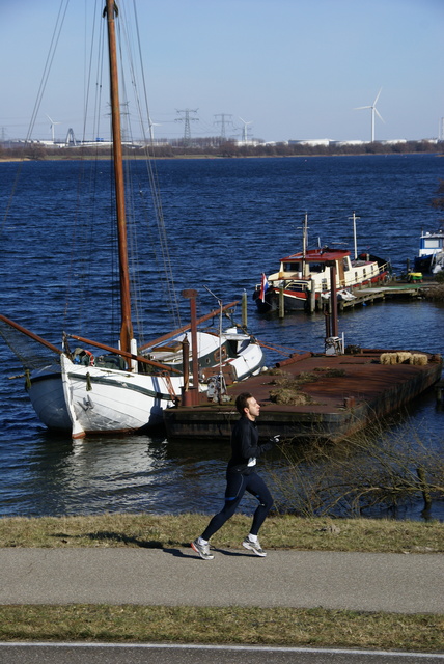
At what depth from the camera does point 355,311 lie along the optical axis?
183 feet

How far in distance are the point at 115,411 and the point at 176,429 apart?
84.0 inches

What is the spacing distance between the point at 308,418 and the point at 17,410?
11868 millimetres

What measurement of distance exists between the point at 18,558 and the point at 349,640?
4.71 metres

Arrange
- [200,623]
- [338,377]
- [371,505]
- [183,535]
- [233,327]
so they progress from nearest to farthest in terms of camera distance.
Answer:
[200,623] → [183,535] → [371,505] → [338,377] → [233,327]

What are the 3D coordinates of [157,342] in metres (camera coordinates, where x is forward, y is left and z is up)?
(33.44, 2.17, -0.36)

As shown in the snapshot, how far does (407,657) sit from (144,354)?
23768mm

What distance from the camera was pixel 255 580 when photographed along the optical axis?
11492mm

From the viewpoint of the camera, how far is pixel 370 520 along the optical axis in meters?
15.4

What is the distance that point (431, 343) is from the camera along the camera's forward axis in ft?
148

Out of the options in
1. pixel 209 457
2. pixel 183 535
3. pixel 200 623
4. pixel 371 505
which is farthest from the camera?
pixel 209 457

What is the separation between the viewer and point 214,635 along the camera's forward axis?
9.82 m

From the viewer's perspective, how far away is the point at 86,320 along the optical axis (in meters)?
51.7

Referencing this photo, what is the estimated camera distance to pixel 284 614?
10352 millimetres

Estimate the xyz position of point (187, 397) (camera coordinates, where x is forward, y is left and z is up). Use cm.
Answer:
(2861, 100, -189)

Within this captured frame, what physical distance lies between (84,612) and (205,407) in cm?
1787

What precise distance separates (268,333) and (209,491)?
26.4m

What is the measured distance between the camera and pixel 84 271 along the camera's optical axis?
7112cm

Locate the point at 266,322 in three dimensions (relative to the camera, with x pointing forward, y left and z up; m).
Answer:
(52.94, -2.34, 0.52)

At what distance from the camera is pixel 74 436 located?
2939cm

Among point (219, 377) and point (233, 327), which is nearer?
point (219, 377)

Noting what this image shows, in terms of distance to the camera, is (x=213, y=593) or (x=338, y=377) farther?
(x=338, y=377)

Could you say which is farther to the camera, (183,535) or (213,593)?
(183,535)
